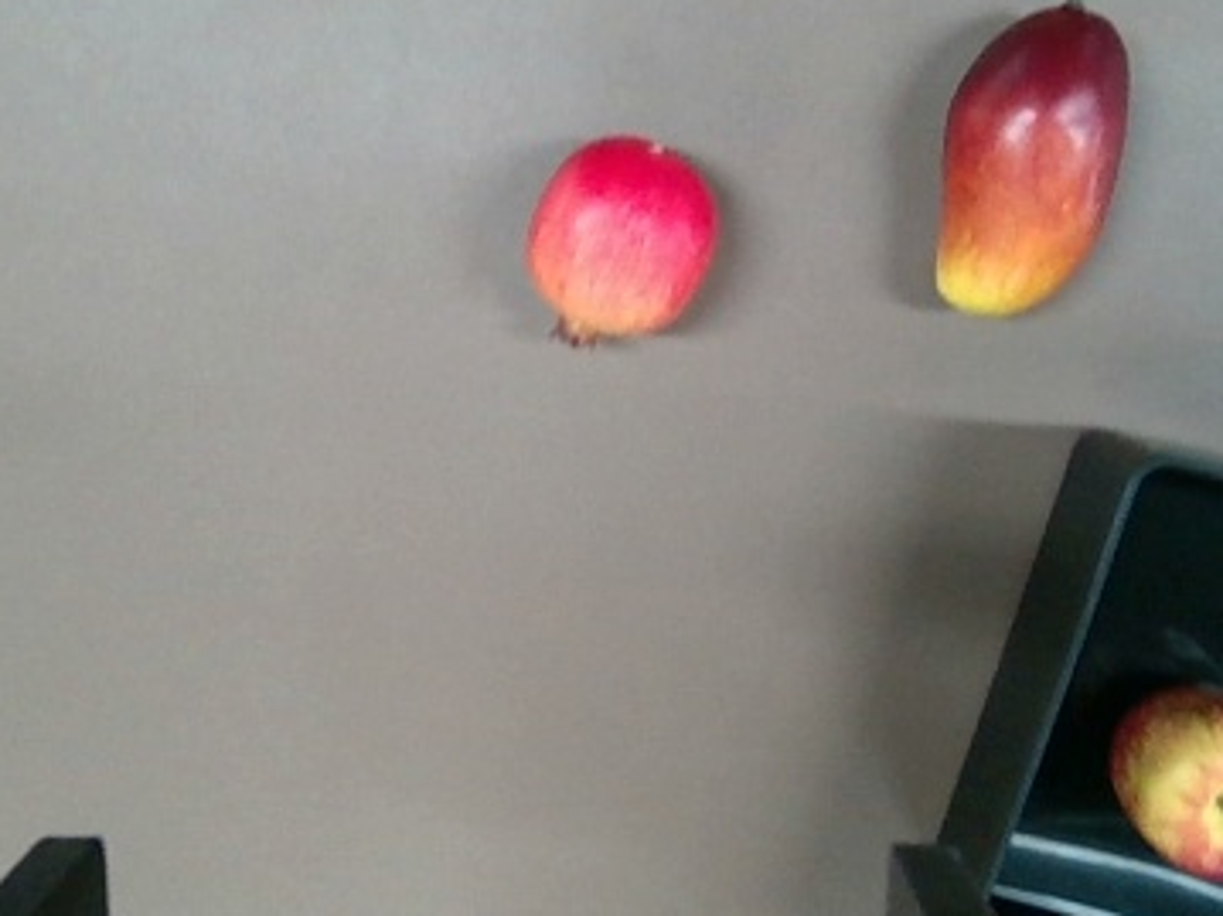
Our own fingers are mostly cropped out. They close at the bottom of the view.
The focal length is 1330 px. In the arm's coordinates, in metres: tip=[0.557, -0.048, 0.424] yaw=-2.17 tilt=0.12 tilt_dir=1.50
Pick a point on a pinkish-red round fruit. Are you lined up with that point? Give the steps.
Pinkish-red round fruit: at (625, 226)
Spot straight below the gripper: (655, 409)
Offset right in the image ≈ -0.006 m
Offset up in the image ≈ 0.081 m
Image right, in the arm's axes = (cos(yaw), sin(yaw)) = (cos(-2.17), sin(-2.17)) = (-0.564, -0.826)
Image up, in the arm's axes = (-sin(yaw), cos(yaw)) = (0.826, -0.564)
Move = offset right * image right + offset up * image up = -0.006 * (-0.564, -0.826) + 0.081 * (0.826, -0.564) = (0.070, -0.041) m
Target = tip + move = (0.557, -0.048) + (0.070, -0.041) = (0.627, -0.089) m
Distance to move = sqrt(0.070^2 + (-0.041)^2) = 0.081 m
Lined up (within 0.02 m)? 0.081 >= 0.02, so no
